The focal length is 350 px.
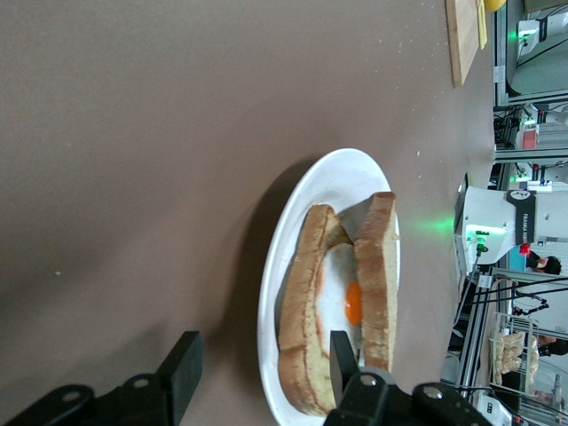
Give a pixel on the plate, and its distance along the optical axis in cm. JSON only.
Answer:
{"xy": [333, 177], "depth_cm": 26.4}

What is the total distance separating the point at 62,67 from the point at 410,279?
1.598 ft

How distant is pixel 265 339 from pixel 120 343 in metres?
0.070

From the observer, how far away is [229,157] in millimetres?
203

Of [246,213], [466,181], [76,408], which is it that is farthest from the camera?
[466,181]

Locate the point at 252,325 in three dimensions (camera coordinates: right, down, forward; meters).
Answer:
(-0.022, 0.071, 0.224)

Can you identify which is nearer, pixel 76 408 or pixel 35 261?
pixel 76 408

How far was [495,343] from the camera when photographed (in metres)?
1.497

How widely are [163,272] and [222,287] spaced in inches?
1.62

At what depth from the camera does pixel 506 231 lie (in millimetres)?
740

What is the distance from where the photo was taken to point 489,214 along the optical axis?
2.489 ft

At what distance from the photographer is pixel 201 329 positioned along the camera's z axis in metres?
0.189

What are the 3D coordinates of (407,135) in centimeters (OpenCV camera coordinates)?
(16.8, -11.3, 47.5)

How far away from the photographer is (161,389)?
11.2cm

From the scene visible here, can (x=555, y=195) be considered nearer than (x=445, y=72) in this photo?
No

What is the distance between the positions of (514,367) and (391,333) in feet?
5.371

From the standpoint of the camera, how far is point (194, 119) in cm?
18.2

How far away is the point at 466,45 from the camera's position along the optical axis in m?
0.727
